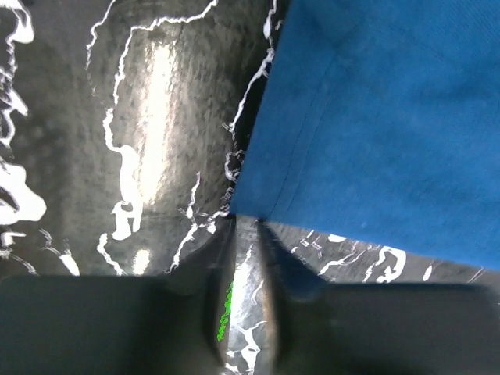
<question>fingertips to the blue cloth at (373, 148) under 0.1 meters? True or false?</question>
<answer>True</answer>
